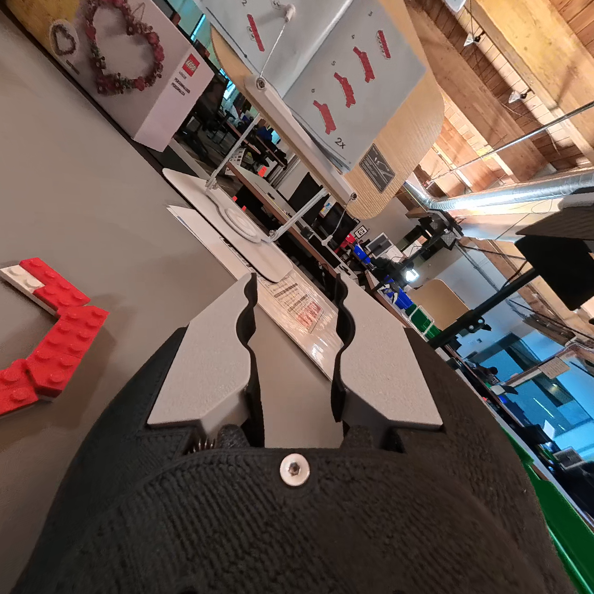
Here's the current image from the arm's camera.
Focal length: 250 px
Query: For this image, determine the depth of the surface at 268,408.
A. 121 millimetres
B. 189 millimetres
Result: B
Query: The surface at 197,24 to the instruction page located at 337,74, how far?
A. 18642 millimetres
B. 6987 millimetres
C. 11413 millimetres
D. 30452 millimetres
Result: B
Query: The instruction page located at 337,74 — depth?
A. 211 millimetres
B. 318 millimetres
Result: B
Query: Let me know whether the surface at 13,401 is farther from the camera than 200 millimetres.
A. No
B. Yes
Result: A
